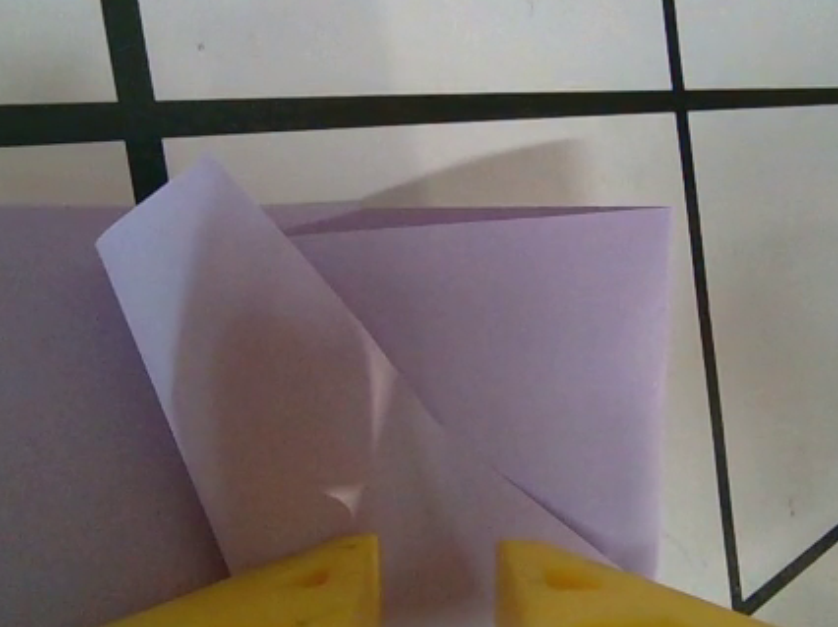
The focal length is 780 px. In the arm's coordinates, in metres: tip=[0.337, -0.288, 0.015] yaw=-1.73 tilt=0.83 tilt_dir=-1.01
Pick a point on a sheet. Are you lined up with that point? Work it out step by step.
Sheet: pixel (484, 329)
Spot straight below the gripper: (414, 569)
Offset right in the image ≈ 0.010 m
Offset up in the image ≈ 0.030 m
Image right, in the arm's axes = (cos(yaw), sin(yaw)) = (cos(-1.73), sin(-1.73)) = (-0.159, -0.987)
Image up, in the arm's axes = (-sin(yaw), cos(yaw)) = (0.987, -0.159)
Move = offset right · image right + offset up · image up = 0.010 · (-0.159, -0.987) + 0.030 · (0.987, -0.159) = (0.028, -0.015) m
New position = tip + move = (0.337, -0.288) + (0.028, -0.015) = (0.365, -0.303) m
Distance to move = √(0.028² + (-0.015)²) = 0.032 m
Lined up (within 0.02 m)? 0.032 ≥ 0.02, so no
